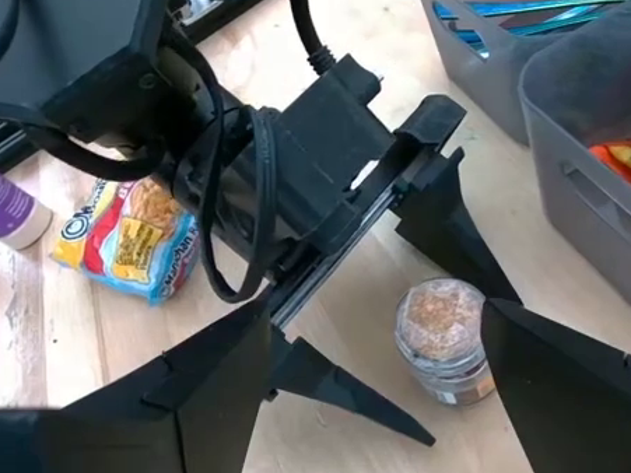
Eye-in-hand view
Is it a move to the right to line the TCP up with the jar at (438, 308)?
yes
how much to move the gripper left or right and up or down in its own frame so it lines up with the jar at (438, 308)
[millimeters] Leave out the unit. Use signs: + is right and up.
(30, -28)
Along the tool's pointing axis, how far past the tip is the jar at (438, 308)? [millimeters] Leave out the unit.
54
